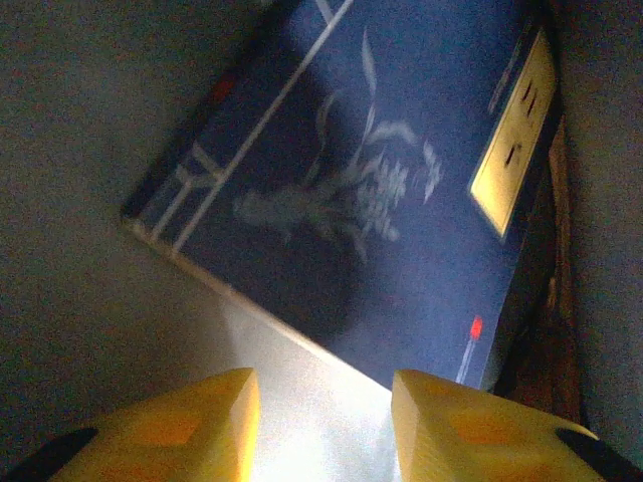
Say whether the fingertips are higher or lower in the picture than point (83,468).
higher
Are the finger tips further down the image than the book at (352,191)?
yes
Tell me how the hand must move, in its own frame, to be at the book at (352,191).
7 millimeters right, 36 millimeters up, 37 millimeters forward
